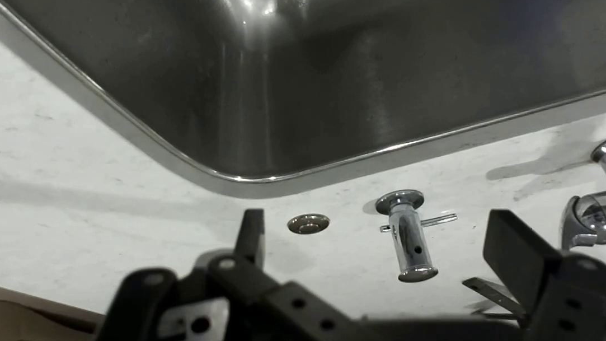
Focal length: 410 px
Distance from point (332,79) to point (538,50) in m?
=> 0.190
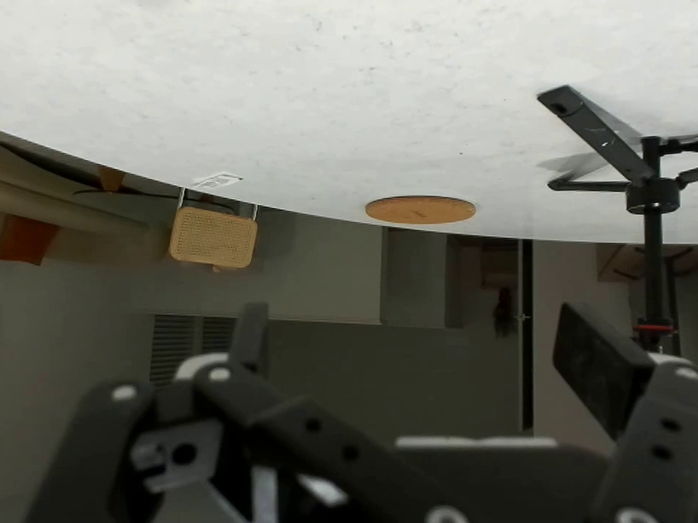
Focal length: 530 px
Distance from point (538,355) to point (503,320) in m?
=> 1.501
